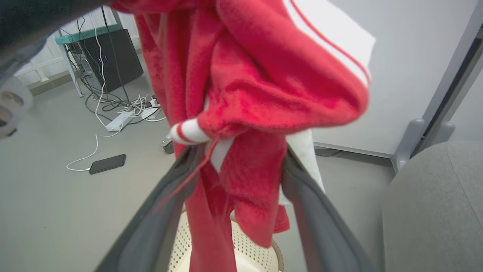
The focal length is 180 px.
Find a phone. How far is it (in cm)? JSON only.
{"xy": [113, 163], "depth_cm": 87.9}
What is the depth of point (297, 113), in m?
0.063
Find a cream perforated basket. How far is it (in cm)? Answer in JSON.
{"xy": [257, 259], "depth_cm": 45.5}
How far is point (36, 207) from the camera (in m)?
0.708
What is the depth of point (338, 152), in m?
0.793
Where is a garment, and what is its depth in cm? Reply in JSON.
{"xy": [257, 62], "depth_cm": 6.4}
